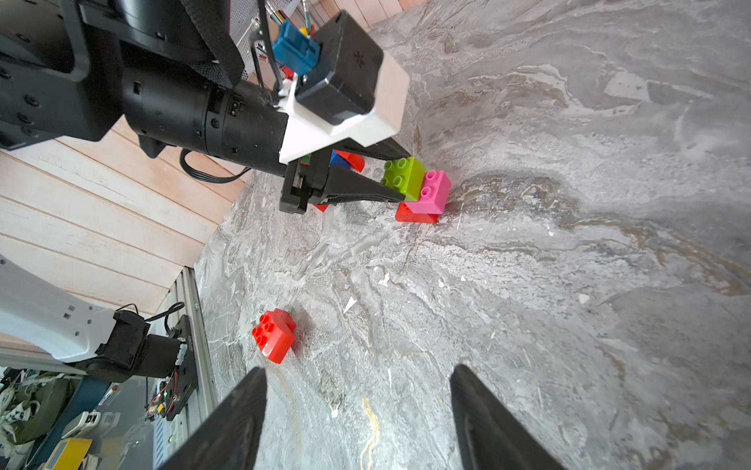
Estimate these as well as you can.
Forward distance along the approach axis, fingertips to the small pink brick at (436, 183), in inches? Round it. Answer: 6 in
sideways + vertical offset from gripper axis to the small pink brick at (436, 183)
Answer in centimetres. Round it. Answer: right: 6 cm, up: 2 cm
